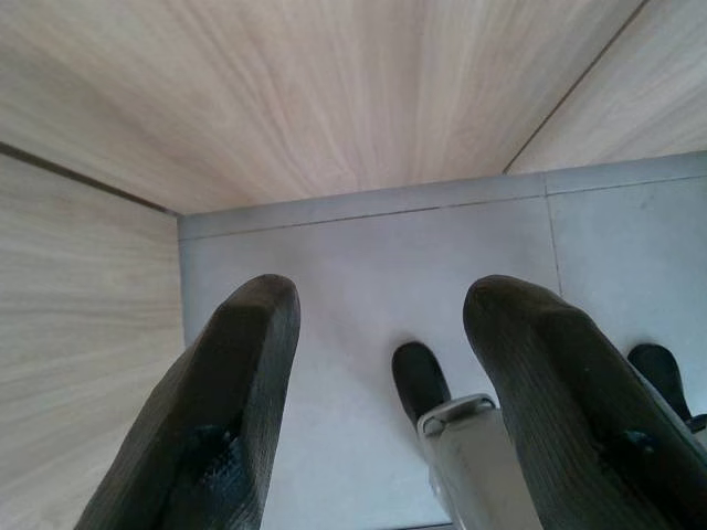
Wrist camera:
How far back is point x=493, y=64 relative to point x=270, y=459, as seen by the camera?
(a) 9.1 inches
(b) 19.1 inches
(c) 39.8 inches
(a)
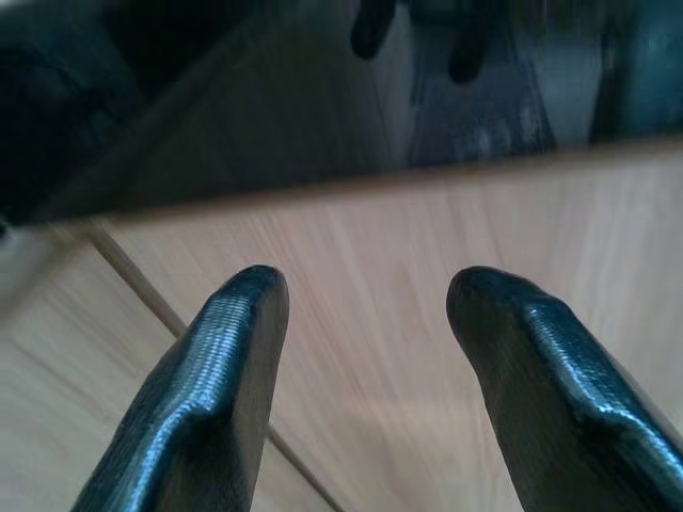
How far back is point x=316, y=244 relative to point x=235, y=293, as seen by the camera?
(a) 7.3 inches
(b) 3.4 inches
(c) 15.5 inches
(a)
